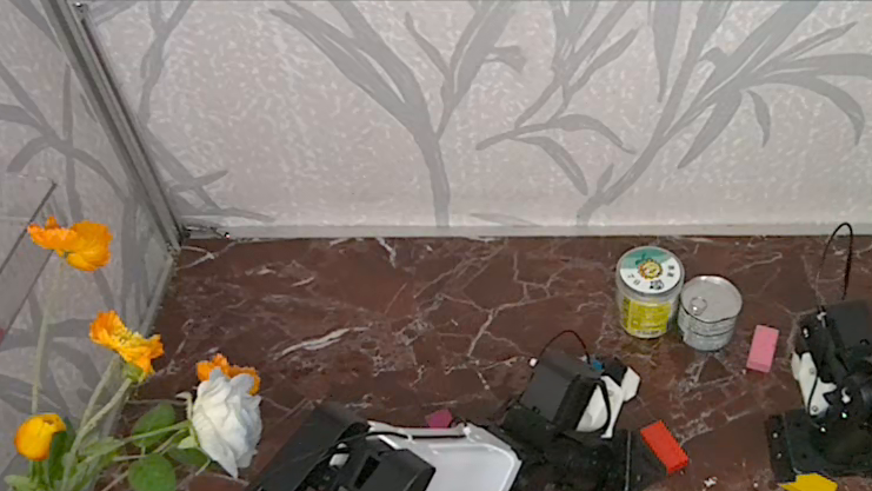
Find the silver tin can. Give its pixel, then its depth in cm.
(710, 303), 107.7 cm
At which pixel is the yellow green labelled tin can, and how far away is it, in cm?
(647, 276), 107.2 cm
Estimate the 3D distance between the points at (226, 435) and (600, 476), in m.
0.360
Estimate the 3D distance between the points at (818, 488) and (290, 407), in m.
0.629
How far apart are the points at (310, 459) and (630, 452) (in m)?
0.386
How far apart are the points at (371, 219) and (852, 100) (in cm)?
67.9
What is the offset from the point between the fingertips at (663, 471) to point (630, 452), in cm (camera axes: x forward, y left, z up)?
-9.2, 4.5, 3.6
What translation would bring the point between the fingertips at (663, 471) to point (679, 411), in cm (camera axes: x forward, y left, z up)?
9.1, -3.2, 5.5
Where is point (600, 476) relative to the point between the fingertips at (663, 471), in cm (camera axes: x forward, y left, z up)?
-8.7, 7.4, 1.2
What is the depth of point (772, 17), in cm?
102.6
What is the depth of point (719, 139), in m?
1.160
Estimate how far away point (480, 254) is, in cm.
121.1
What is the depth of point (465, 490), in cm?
67.9
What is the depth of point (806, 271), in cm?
119.3
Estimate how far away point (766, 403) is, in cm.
105.2
